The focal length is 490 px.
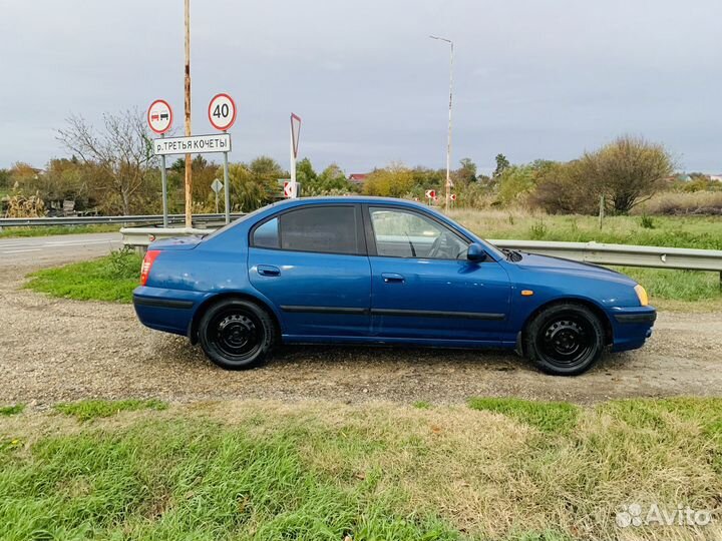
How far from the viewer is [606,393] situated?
3.94 metres

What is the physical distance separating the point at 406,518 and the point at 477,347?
229 cm

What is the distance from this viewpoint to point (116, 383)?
12.9 feet

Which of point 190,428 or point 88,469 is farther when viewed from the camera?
point 190,428

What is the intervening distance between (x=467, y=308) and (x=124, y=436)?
2747 millimetres

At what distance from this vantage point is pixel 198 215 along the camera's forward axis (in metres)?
21.0

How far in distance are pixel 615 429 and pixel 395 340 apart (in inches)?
72.8

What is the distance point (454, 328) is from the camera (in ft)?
14.0

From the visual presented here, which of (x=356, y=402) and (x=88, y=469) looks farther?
(x=356, y=402)

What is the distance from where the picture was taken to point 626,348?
4.30 metres

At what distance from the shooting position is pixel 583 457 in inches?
108

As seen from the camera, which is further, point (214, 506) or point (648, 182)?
point (648, 182)

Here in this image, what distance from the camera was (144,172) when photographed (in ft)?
79.0

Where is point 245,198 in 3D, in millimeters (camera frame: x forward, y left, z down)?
(39500, 9393, -5815)

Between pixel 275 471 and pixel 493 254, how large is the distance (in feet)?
8.81

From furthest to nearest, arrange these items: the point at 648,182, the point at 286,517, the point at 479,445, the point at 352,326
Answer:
the point at 648,182, the point at 352,326, the point at 479,445, the point at 286,517

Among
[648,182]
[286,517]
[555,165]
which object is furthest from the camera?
[555,165]

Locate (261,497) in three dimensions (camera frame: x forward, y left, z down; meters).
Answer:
(2.38, 0.49, 1.11)

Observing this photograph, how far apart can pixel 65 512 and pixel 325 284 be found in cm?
244

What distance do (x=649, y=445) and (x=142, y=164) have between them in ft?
80.4

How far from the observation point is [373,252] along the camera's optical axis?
4305 mm

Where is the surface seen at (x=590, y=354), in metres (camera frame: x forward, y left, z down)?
(4.30, -2.03, 0.74)

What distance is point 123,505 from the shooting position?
232 centimetres
